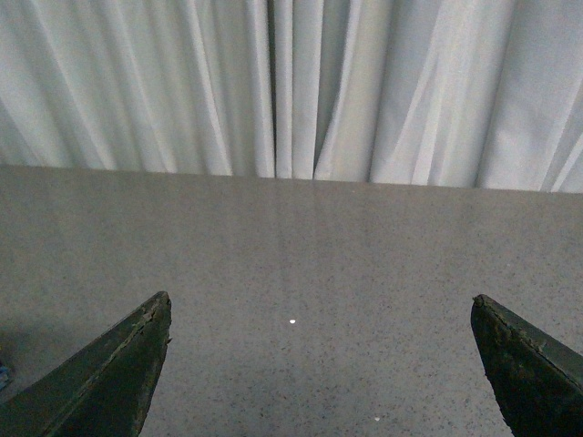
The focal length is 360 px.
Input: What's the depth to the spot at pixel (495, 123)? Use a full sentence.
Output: The camera sees the spot at pixel (495, 123) at a depth of 57.4 centimeters.
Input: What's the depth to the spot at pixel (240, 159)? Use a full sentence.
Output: The camera sees the spot at pixel (240, 159) at a depth of 72.0 centimeters.
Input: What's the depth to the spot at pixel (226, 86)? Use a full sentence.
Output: The camera sees the spot at pixel (226, 86) at a depth of 64.7 centimeters.
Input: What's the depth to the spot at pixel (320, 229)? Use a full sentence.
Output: The camera sees the spot at pixel (320, 229) at a depth of 55.1 centimeters.
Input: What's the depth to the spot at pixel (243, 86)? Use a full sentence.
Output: The camera sees the spot at pixel (243, 86) at a depth of 63.6 centimeters.
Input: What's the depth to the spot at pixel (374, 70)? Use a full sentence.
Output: The camera sees the spot at pixel (374, 70) at a depth of 56.9 centimeters.
